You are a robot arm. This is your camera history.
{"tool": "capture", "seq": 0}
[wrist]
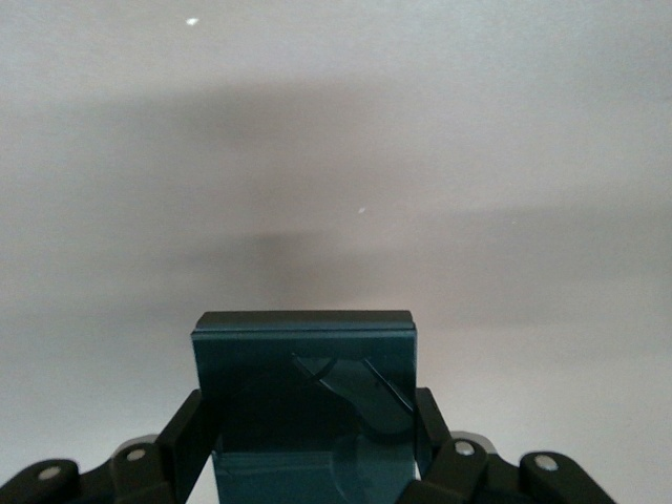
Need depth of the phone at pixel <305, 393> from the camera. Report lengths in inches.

5.2 in

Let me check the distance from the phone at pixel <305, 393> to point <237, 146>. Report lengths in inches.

6.2 in

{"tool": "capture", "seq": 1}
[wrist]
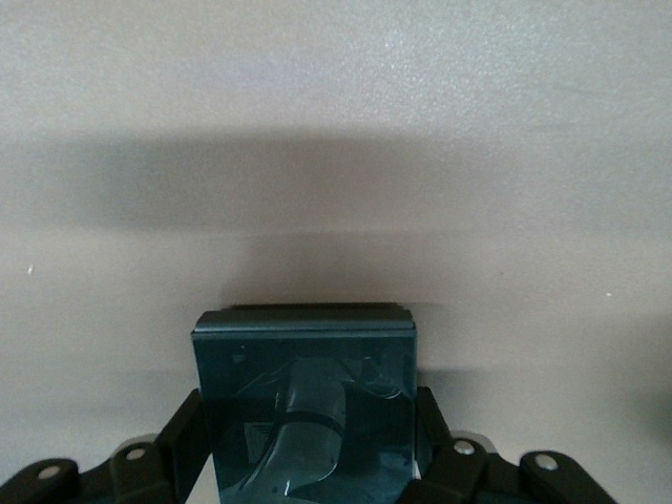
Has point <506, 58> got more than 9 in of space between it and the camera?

nope

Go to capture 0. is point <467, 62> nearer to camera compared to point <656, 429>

yep

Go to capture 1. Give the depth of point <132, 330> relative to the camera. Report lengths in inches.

5.9 in

